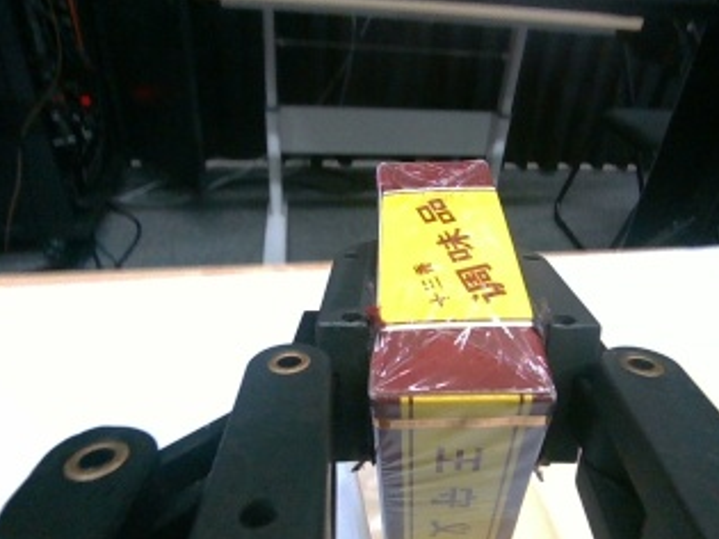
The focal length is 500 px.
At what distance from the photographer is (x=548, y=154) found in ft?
7.216

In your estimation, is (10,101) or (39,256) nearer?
(10,101)

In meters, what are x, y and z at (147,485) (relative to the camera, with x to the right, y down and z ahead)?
(-0.024, 0.024, 0.057)

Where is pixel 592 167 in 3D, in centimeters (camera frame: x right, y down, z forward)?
(110.7, -48.3, 228.3)

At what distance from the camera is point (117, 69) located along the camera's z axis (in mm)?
1831

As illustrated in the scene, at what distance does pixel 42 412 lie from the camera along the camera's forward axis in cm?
26.2

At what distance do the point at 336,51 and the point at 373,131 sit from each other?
281mm

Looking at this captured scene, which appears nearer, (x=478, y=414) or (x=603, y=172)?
(x=478, y=414)

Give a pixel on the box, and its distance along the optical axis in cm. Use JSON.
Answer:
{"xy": [459, 339], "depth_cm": 7.3}

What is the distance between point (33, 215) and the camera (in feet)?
4.918

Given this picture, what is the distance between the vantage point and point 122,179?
195.6cm

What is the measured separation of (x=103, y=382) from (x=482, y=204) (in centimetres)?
26.0

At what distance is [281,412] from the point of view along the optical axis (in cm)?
6.4

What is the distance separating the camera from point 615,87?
2.002m

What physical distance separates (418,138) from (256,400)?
174.6cm

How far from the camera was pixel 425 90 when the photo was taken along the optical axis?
169.7cm

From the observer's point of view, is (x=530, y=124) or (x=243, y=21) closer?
(x=243, y=21)

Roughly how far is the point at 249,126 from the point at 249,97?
0.327 feet
